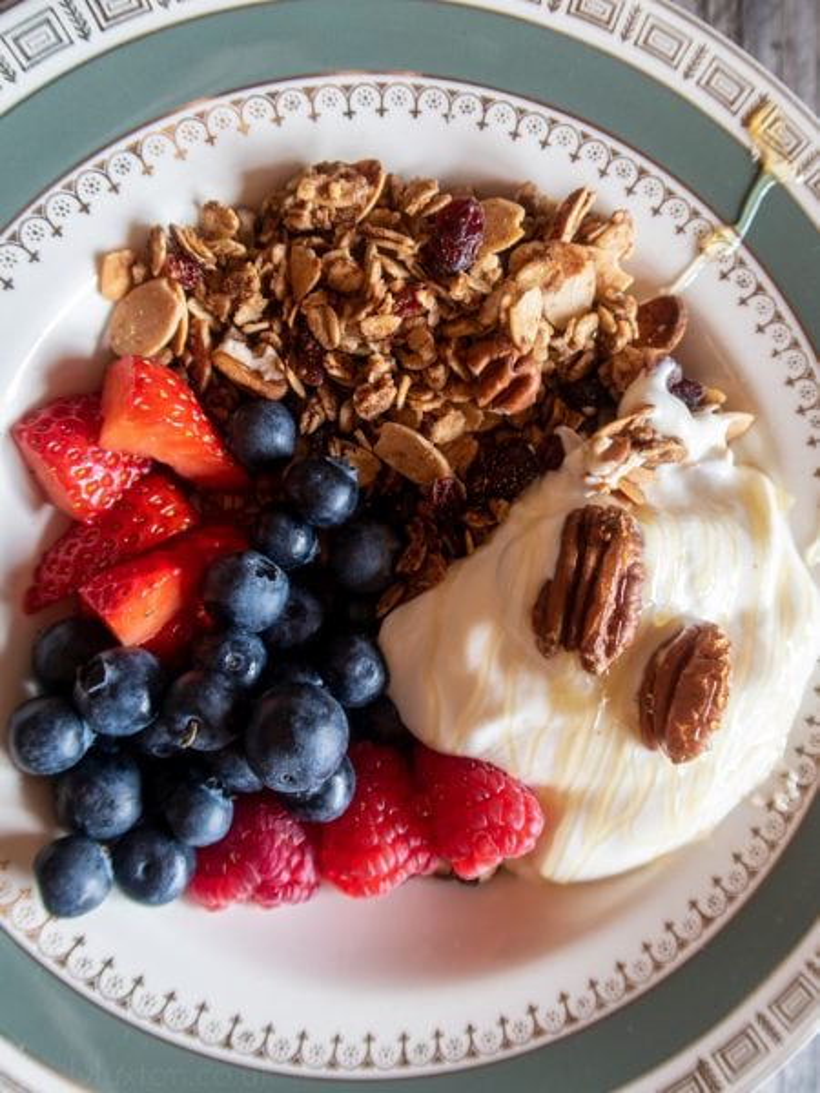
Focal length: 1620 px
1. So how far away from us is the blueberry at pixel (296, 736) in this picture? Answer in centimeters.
24.0 cm
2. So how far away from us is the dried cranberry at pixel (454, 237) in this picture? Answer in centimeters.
25.3 cm
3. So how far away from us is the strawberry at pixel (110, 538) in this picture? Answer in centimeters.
25.3 cm
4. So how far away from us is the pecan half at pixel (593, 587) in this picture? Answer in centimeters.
24.9 cm
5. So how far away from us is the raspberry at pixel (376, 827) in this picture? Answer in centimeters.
25.8 cm
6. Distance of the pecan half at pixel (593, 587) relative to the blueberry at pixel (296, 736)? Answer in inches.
2.0 in
